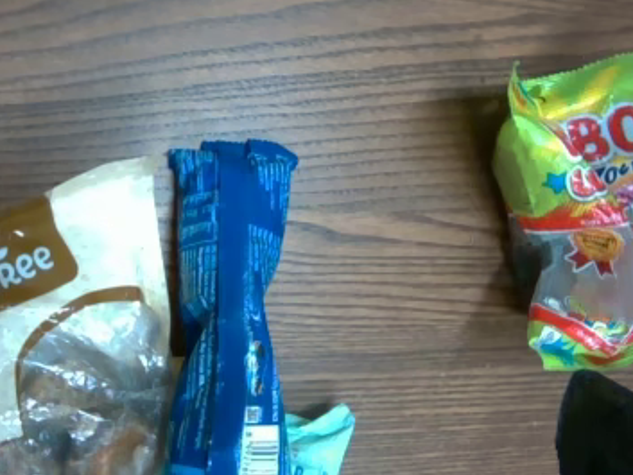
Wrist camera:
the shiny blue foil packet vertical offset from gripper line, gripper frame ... 118 millimetres down
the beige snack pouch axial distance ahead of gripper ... 116 millimetres
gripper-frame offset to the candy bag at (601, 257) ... 175 millimetres to the right / 78 millimetres down / 170 millimetres forward
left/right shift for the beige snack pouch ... 92 millimetres to the left
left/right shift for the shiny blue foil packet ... 6 millimetres to the left
